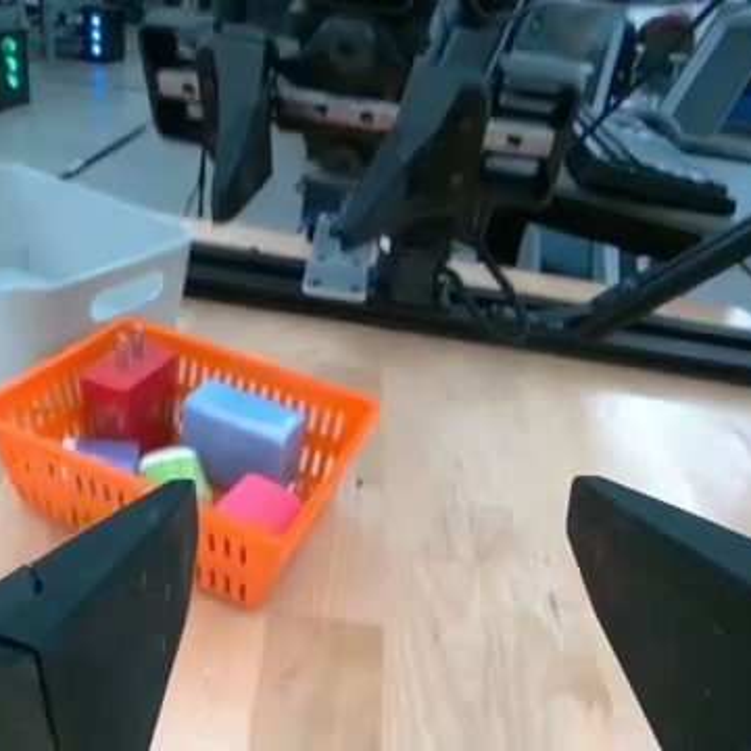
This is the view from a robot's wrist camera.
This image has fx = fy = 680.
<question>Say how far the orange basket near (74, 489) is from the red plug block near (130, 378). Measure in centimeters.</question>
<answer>5.9 centimeters</answer>
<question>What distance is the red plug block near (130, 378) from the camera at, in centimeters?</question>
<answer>32.0 centimeters</answer>
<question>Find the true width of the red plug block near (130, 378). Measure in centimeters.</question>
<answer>4.5 centimeters</answer>
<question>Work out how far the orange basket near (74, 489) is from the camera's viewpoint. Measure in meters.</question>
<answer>0.288 meters</answer>
